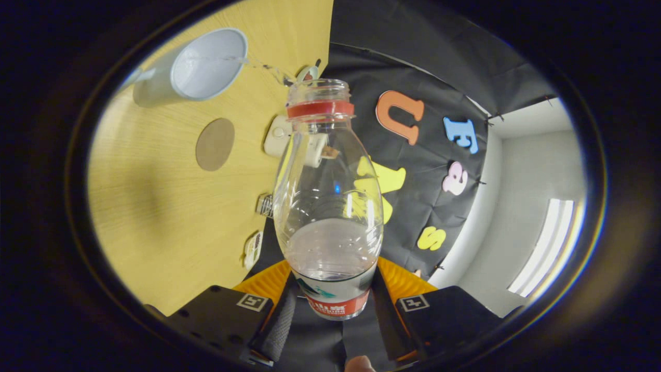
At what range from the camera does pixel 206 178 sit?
0.735ft

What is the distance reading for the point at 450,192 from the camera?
78.4cm

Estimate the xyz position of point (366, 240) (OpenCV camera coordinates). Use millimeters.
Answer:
(20, 34, 86)

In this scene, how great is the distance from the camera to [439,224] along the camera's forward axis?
0.832m

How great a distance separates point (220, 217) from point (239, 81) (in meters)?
0.309

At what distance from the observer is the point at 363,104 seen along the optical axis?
63.6 cm

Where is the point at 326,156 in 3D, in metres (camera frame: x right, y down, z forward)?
(-0.002, -0.016, 0.078)

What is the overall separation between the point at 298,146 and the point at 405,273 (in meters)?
0.119

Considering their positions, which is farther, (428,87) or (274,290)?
(428,87)

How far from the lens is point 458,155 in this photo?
28.63 inches

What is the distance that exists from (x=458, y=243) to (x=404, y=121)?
1.043m

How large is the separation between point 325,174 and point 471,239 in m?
1.470

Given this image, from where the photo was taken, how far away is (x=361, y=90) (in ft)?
2.006

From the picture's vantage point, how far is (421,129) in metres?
0.679

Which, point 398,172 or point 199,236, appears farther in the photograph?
point 398,172

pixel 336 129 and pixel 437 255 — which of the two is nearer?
pixel 336 129

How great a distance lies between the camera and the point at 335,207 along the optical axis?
0.261 feet
